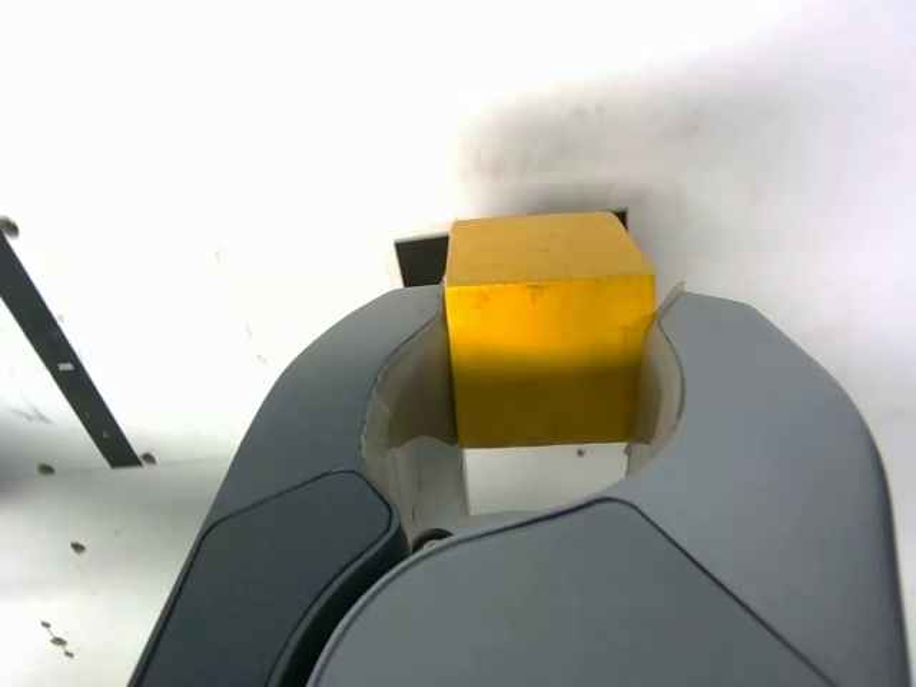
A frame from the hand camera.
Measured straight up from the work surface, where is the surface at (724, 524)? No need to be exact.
about 183mm
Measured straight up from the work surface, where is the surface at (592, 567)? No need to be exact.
about 187mm
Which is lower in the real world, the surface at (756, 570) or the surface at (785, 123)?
the surface at (785, 123)
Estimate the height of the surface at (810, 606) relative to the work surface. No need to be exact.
about 192mm
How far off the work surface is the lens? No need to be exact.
about 225mm
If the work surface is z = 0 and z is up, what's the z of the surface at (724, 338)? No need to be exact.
about 146mm
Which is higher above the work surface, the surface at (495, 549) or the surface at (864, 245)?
the surface at (495, 549)
